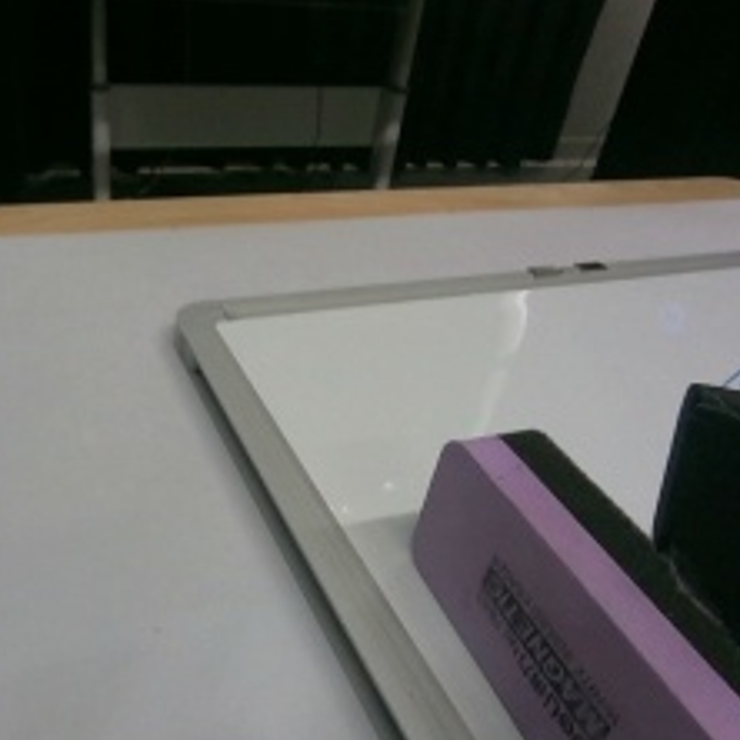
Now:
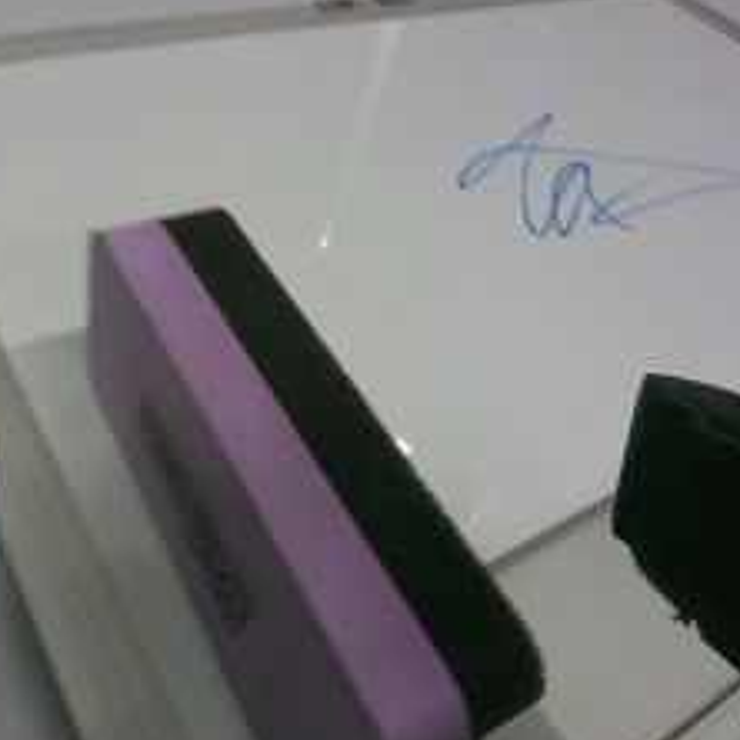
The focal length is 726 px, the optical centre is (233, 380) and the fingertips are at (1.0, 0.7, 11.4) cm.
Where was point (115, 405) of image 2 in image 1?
[442, 572]
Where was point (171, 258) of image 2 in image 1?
[515, 462]
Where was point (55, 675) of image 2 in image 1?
out of view
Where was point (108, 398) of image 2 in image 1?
[431, 567]
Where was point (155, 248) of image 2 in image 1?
[501, 455]
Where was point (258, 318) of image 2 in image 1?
[589, 509]
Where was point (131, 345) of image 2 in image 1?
[484, 524]
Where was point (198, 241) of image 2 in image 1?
[529, 451]
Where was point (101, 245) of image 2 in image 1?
[456, 450]
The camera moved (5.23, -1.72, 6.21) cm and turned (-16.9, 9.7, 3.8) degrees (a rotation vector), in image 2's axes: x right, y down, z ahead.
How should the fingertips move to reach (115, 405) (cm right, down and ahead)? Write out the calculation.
Same point in image 1: (442, 572)
Lens distortion: small
Without the rotation = (442, 572) rotated by (16.9, -9.7, -3.8) degrees = (314, 341)
Shift in x = 314 − 115 = 199 px
Pixels from centre = 314 − 233 = 81 px
Depth = (focal length × move right − pixels from centre × move ahead) ÷ shift = (726 × 5.23 − 81 × 6.21) ÷ 199 = (3796.98 − 503.01) ÷ 199 = 3293.97 ÷ 199 = 16.6 cm
Right of the camera = (x − centre x) × depth ÷ focal length = (115 − 233) × 16.6 ÷ 726 = -2.7 cm
Down from the camera = (y − centre y) × depth ÷ focal length = (405 − 380) × 16.6 ÷ 726 = 0.6 cm
Offset = (right, down, depth) − fingertips = (-2.7, 0.6, 16.6) − (1.0, 0.7, 11.4) = (-3.7, -0.1, 5.2) cm
Would closing now pinch that exact spot? no
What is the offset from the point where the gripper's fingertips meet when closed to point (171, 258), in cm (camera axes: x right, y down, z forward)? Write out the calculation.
Same point in image 1: (515, 462)
Lens distortion: small
Without the rotation = (515, 462) rotated by (16.9, -9.7, -3.8) degrees = (381, 233)
Shift in x = 381 − 171 = 210 px
Pixels from centre = 381 − 233 = 148 px
Depth = (focal length × move right − pixels from centre × move ahead) ÷ shift = (726 × 5.23 − 148 × 6.21) ÷ 210 = (3796.98 − 919.08) ÷ 210 = 2877.9 ÷ 210 = 13.7 cm
Right of the camera = (x − centre x) × depth ÷ focal length = (171 − 233) × 13.7 ÷ 726 = -1.2 cm
Down from the camera = (y − centre y) × depth ÷ focal length = (258 − 380) × 13.7 ÷ 726 = -2.3 cm
Offset = (right, down, depth) − fingertips = (-1.2, -2.3, 13.7) − (1.0, 0.7, 11.4) = (-2.2, -3.0, 2.3) cm
Would closing now pinch that exact spot? no
